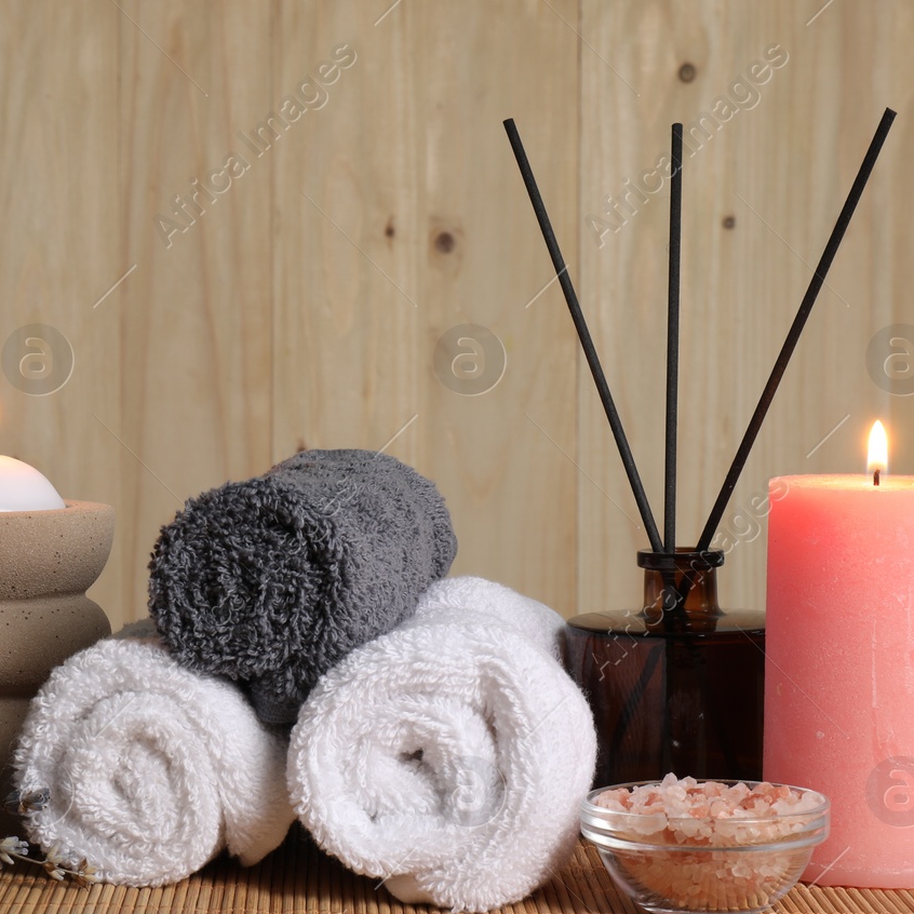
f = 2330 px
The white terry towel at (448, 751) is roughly 10cm across.
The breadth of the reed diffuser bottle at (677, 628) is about 6cm.
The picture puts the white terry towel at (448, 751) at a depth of 72cm.
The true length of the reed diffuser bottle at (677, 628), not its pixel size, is 22cm.
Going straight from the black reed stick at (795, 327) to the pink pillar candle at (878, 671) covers 12cm.
